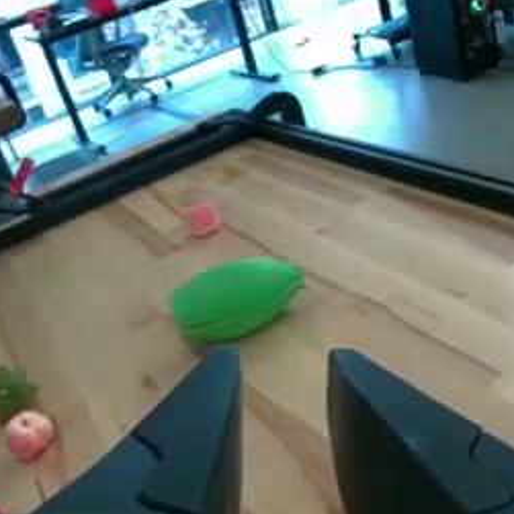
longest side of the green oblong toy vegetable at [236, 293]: 8.8 cm
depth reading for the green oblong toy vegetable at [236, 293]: 44.3 cm
